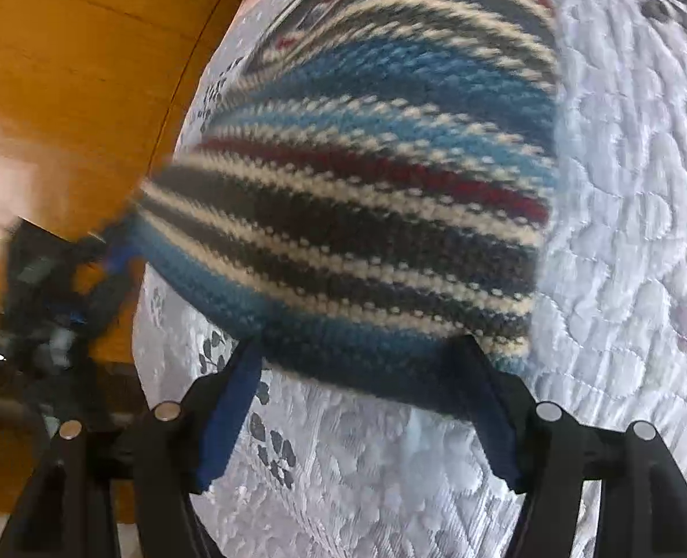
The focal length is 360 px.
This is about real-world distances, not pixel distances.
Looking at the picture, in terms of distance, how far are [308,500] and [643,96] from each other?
0.32m

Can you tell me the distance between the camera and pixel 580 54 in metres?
0.12

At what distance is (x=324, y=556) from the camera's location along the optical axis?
209 mm

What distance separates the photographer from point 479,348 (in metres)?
0.10

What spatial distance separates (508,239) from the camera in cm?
10.0

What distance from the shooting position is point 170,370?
1.534ft

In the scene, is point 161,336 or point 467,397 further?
point 161,336

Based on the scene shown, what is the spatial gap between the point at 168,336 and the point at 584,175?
1.711 ft

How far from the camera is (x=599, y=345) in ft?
0.38

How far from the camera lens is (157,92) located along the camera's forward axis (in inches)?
59.94

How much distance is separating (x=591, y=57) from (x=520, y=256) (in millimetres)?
127

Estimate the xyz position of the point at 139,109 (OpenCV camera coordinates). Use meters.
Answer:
(-1.081, -0.863, 1.484)

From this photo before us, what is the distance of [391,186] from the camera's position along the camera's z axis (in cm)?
10.1

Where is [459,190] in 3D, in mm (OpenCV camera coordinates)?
(34, -26, 98)

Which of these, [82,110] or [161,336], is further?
[82,110]

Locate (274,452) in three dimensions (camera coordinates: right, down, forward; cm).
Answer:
(-5.7, 14.2, 26.0)

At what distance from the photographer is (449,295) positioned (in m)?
0.10

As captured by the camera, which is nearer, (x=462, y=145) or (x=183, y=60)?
(x=462, y=145)

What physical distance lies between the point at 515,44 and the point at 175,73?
204.6 cm

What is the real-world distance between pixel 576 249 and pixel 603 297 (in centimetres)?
2.5

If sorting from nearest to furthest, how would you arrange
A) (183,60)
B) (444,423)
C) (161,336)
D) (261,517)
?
(444,423) < (261,517) < (161,336) < (183,60)

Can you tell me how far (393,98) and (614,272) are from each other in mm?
112

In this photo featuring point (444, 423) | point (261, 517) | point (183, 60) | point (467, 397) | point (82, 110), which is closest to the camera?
point (467, 397)
